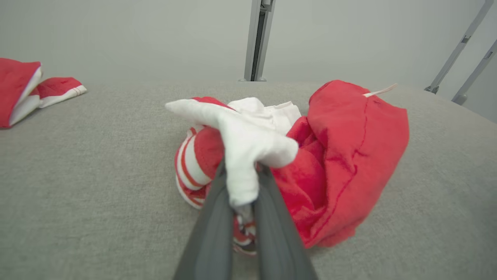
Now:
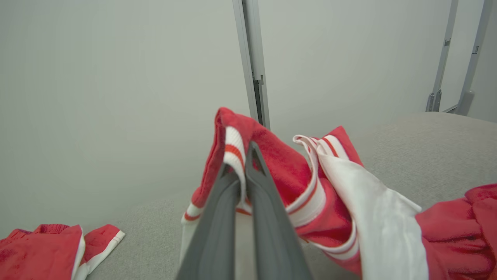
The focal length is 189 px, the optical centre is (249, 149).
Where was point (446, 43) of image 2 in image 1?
[464, 40]
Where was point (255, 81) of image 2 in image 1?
[263, 6]
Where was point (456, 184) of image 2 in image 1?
[414, 130]
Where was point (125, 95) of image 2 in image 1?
out of view
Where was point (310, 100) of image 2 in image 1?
[313, 47]
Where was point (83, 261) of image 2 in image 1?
[36, 92]
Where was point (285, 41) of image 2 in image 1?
out of view
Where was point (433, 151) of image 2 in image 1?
[407, 107]
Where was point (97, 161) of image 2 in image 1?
[75, 38]
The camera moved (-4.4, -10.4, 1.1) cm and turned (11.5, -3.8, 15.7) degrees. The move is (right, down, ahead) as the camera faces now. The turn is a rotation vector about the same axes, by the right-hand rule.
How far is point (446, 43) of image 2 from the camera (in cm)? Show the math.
In image 1: (464, 40)
Lens distortion: too large to triangulate
Depth ≈ 88.0 cm
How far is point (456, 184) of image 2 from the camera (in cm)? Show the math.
In image 1: (414, 130)
Lens distortion: too large to triangulate
Depth ≈ 28.1 cm
